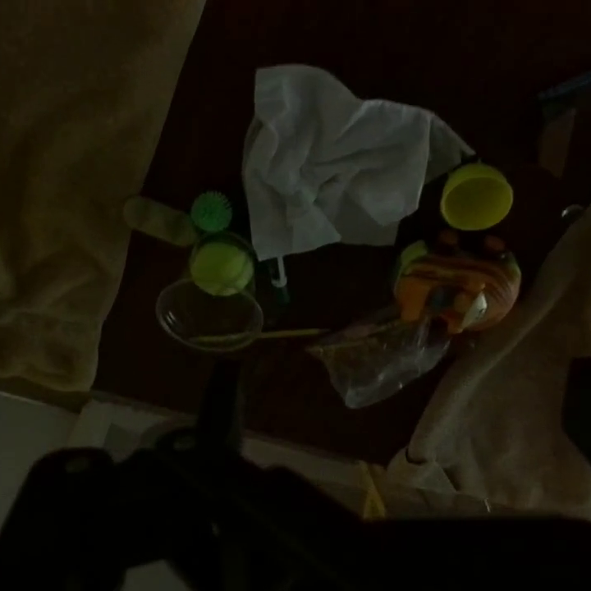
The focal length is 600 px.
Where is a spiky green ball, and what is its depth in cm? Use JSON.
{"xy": [213, 211], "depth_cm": 55.0}
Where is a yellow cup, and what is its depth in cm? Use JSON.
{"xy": [477, 197], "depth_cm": 52.2}
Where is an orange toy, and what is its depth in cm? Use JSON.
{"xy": [459, 282], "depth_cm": 55.8}
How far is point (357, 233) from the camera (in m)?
0.584
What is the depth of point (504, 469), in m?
0.858
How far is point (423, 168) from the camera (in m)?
0.503
